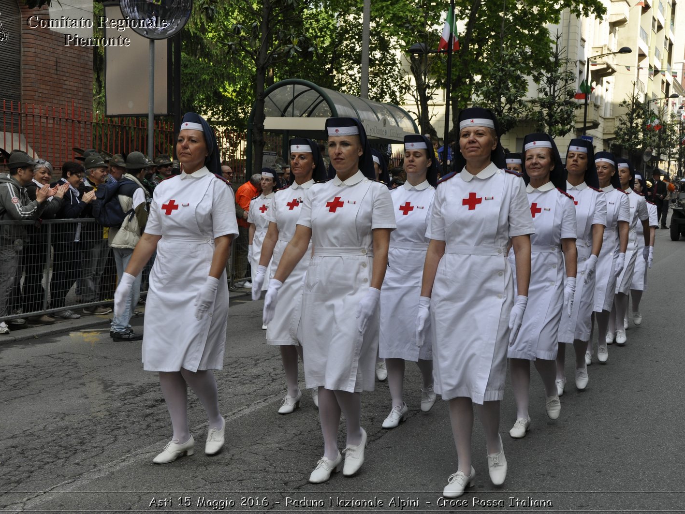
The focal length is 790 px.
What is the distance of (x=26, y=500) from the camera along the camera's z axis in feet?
13.5

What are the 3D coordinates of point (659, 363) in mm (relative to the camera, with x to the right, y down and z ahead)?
(3218, 1084, 7944)

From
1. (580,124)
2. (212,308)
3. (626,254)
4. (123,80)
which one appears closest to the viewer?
(212,308)

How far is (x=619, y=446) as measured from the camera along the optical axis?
517cm

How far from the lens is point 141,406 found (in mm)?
5998

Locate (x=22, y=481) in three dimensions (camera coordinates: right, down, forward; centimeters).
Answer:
(-178, 125, 440)

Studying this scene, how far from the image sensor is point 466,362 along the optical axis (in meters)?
4.21

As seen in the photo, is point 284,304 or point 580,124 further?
point 580,124

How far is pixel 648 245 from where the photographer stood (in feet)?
33.1

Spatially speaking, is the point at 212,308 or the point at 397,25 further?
the point at 397,25

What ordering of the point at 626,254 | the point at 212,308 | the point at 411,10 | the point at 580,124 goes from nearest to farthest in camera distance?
the point at 212,308, the point at 626,254, the point at 411,10, the point at 580,124

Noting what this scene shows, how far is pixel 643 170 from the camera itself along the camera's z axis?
2052 inches

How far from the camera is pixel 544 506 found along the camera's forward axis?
4140mm

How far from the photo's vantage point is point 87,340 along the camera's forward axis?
8603 millimetres

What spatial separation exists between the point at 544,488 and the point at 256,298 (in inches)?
93.3

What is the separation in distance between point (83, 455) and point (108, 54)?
875 centimetres

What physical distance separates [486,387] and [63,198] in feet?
22.6

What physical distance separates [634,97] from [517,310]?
51.4 meters

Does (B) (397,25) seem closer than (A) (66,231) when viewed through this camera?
No

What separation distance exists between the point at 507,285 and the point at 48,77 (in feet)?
48.1

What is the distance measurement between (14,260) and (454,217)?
6107mm

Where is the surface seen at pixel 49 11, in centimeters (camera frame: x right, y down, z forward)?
(-613, -514, 1654)

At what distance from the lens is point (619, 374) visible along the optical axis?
7.51 meters
